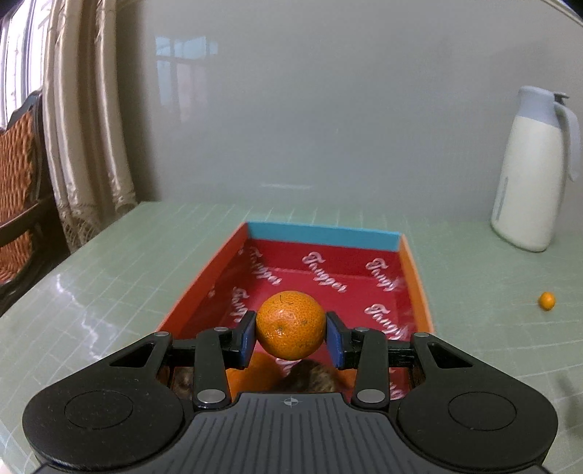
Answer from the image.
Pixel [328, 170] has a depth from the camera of 18.9 in.
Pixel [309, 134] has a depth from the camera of 18.0 in.
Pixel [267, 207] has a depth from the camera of 19.2 in.
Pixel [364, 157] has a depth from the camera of 17.8 in.
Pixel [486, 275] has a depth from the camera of 11.2 in.
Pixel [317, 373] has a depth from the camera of 5.9 in.
